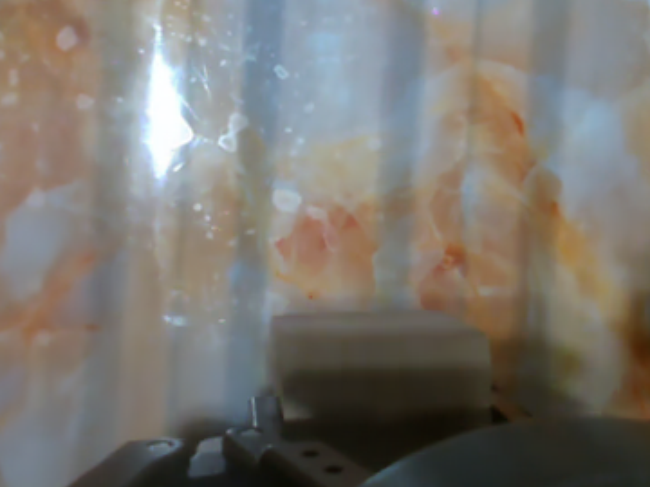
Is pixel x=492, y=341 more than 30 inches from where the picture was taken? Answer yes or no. no
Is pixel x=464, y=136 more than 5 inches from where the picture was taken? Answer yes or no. yes
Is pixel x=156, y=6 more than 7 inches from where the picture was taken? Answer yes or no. yes
